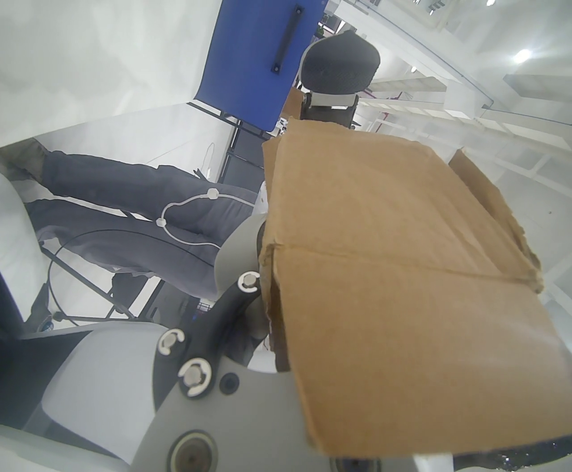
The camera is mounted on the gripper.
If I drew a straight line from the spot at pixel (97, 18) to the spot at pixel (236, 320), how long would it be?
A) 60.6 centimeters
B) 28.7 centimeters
B)
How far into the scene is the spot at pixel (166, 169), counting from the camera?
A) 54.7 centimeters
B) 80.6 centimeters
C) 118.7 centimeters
B)
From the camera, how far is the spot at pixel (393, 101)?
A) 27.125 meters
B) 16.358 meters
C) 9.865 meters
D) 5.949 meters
D)
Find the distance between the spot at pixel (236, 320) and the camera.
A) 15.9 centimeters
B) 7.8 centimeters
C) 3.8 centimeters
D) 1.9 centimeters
B)
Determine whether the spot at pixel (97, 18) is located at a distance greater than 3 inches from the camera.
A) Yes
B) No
A)
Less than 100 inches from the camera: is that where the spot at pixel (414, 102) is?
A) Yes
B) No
B)
